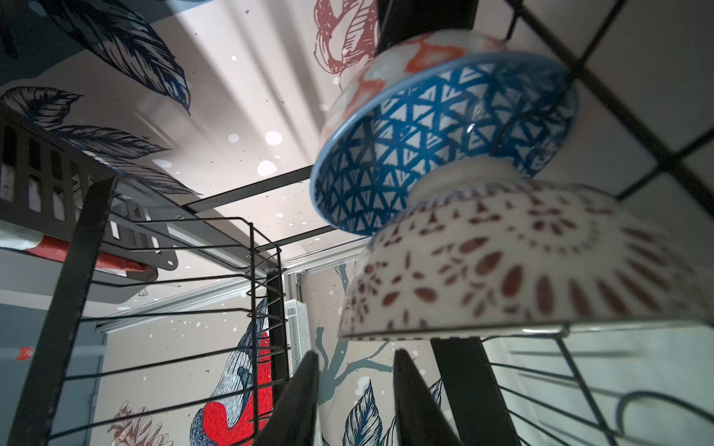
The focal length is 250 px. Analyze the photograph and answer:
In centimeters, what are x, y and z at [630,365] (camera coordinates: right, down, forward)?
(9.9, 4.9, 9.1)

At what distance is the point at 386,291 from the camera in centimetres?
6.9

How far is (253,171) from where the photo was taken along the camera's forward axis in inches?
15.50

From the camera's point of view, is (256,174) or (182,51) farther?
(256,174)

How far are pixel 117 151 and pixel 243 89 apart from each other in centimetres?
18.6

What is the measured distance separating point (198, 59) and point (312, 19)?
0.391 ft

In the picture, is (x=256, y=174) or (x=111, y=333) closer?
(x=256, y=174)

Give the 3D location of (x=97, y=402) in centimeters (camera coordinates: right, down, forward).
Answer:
(-69.3, 46.0, 67.0)

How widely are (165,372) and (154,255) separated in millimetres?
625

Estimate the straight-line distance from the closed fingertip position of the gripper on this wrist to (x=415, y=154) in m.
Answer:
0.123

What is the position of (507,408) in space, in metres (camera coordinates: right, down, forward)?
(0.140, 0.163, 0.231)

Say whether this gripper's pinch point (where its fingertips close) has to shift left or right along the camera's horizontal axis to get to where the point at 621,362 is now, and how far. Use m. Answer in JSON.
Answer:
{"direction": "right", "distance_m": 0.101}

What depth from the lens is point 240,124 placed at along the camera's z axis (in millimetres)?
320

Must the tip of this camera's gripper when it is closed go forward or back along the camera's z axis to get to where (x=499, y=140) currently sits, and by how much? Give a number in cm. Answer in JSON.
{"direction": "forward", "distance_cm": 4.1}

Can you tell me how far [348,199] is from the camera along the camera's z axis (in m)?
0.146

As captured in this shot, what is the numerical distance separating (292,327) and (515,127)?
0.586 m

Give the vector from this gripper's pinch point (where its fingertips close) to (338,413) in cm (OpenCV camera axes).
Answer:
(-3.7, 36.3, 47.6)

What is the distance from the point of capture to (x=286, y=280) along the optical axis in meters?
0.675

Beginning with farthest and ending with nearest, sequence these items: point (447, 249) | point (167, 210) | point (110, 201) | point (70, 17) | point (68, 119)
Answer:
point (68, 119) → point (70, 17) → point (167, 210) → point (110, 201) → point (447, 249)

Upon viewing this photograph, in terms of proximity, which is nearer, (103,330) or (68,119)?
(68,119)

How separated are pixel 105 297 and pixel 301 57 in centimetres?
29.5

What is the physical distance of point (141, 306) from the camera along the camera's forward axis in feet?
2.347

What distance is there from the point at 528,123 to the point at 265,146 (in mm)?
324

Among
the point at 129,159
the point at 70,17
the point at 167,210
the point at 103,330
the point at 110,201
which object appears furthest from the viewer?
the point at 103,330

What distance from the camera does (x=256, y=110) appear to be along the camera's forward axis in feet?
1.010

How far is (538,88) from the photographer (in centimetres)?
9.7

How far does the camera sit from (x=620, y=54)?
6.7 centimetres
